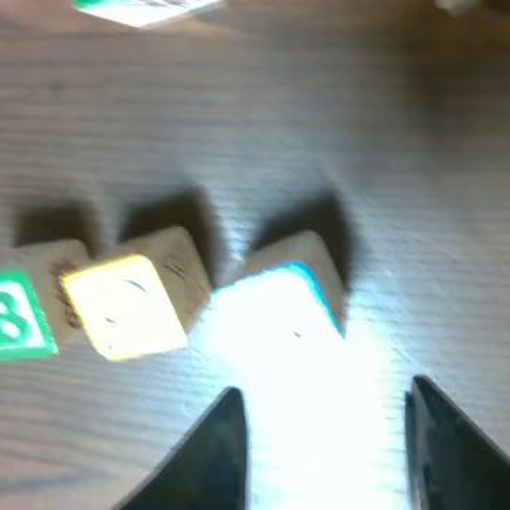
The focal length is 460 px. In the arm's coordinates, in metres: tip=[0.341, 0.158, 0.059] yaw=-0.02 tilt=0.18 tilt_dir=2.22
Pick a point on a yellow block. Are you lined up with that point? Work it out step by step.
Yellow block: pixel (116, 291)
Going straight down, the gripper lands at: (332, 332)
Error right in the image ≈ -0.064 m
Error up in the image ≈ 0.011 m
Image right, in the arm's axes = (cos(yaw), sin(yaw)) = (cos(-0.02), sin(-0.02)) = (1.000, -0.020)
Image up, in the arm's axes = (-sin(yaw), cos(yaw)) = (0.020, 1.000)
Move = error right × image right + error up × image up = -0.064 × (1.000, -0.020) + 0.011 × (0.020, 1.000) = (-0.064, 0.012) m
New position = tip + move = (0.341, 0.158) + (-0.064, 0.012) = (0.277, 0.170) m
Length of the move = √((-0.064)² + 0.012²) = 0.065 m
Lined up (within 0.02 m)? 0.065 ≥ 0.02, so no
